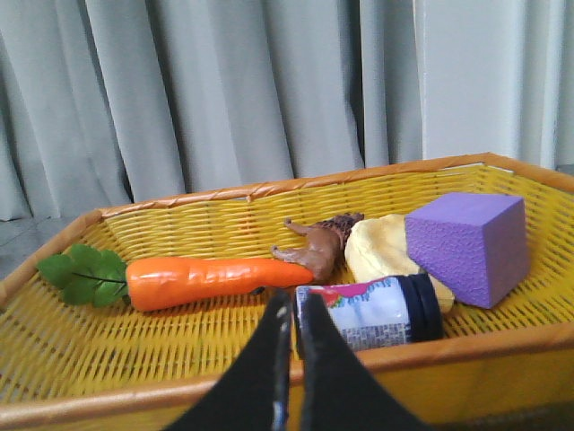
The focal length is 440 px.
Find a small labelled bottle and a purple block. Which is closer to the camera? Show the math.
Small labelled bottle: at (386, 312), depth ≈ 24.0 cm
Purple block: at (465, 237), depth ≈ 28.3 cm
Depths: 24.0 < 28.3
Closer to the camera: small labelled bottle
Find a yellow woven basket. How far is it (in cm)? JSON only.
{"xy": [117, 367], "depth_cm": 28.1}
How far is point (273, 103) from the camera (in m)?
0.608
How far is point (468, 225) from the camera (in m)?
0.280
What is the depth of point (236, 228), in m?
0.422
